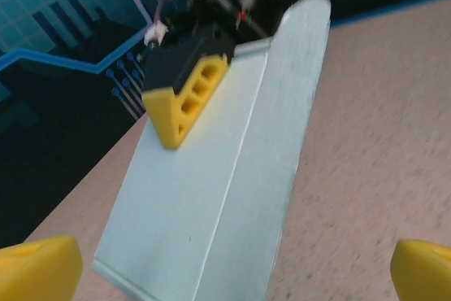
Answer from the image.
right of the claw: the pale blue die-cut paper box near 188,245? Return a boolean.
false
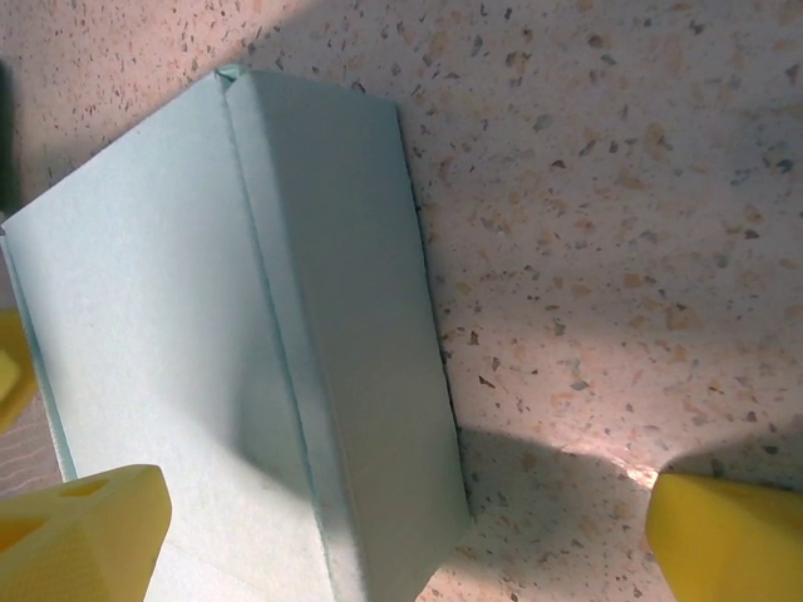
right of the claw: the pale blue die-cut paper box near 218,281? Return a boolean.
false
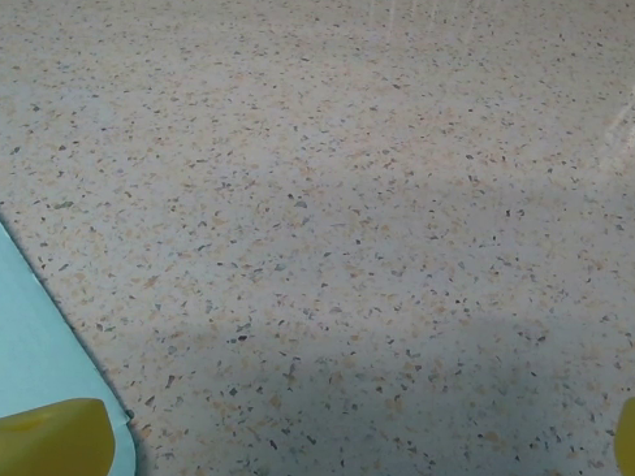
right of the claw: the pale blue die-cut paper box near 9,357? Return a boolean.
false
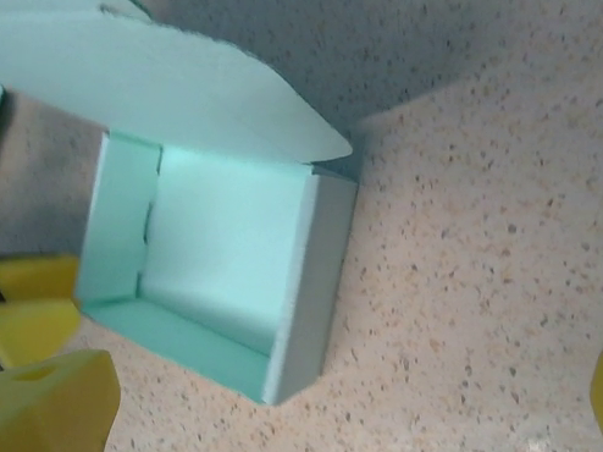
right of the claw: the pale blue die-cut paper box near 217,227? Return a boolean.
false
